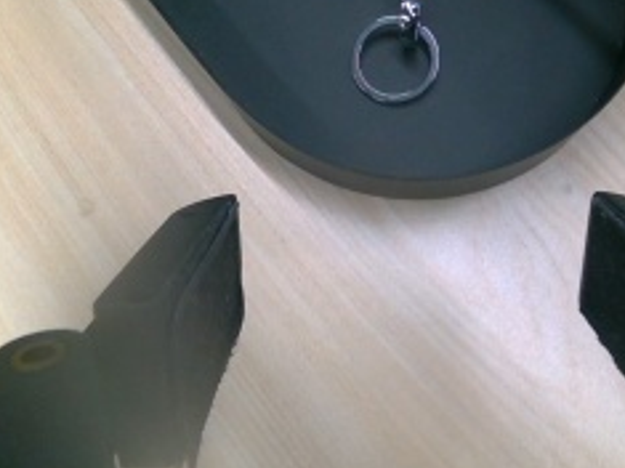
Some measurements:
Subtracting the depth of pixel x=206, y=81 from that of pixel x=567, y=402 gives -3.1 cm.
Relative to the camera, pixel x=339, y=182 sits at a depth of 18.6 cm.
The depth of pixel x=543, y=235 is 18.3 cm.
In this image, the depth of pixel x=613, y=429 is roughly 17.1 cm.
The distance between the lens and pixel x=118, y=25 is 21.3 cm.
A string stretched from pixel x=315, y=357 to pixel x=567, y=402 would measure 7.9 cm.
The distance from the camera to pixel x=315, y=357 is 18.6 cm.
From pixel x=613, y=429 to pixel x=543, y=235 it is 6.2 cm.
